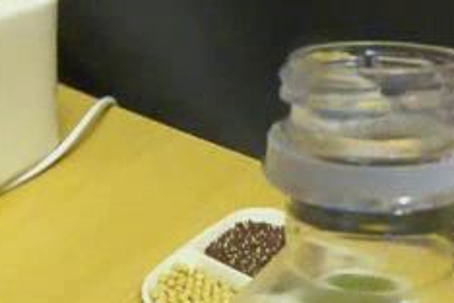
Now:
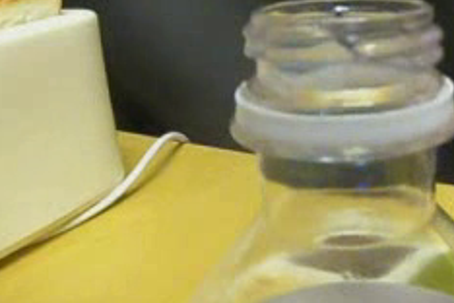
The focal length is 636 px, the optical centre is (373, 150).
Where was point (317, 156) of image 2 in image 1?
moved
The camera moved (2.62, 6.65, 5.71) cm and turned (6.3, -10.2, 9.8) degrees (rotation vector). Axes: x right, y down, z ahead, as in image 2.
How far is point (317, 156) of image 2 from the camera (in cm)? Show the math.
Match in image 1: it moved, so can't triangulate
Depth by eye ≈ 9.1 cm
